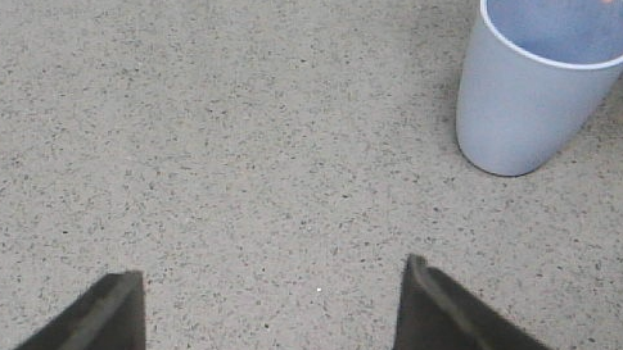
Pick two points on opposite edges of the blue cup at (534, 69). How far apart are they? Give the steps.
Actual size ≈ 7.4 cm
Opposite edges: (474, 26), (592, 110)
Size in the image = √((592 − 474)² + (110 − 26)²) = 145 px
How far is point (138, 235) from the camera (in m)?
0.36
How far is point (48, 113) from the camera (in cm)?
41.8
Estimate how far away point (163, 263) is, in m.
0.35
